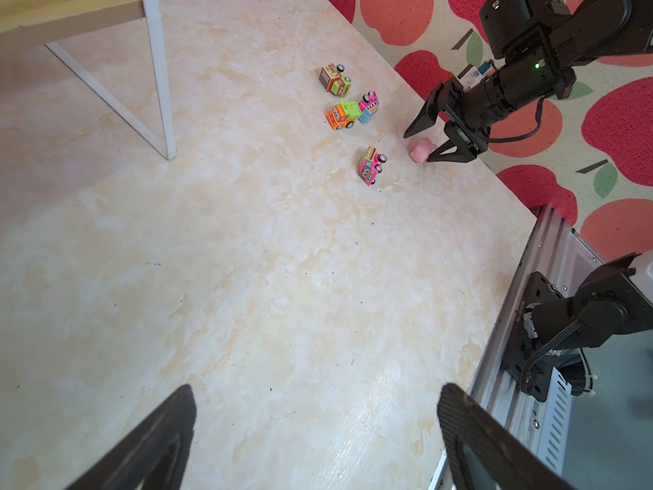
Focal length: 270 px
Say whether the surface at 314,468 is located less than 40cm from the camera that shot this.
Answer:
yes
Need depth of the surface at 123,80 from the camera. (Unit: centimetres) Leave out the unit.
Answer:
33.6
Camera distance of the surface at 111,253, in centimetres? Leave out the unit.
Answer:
26.1
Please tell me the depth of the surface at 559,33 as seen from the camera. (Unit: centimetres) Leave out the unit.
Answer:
29.1
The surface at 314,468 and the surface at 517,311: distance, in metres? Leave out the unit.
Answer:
0.373
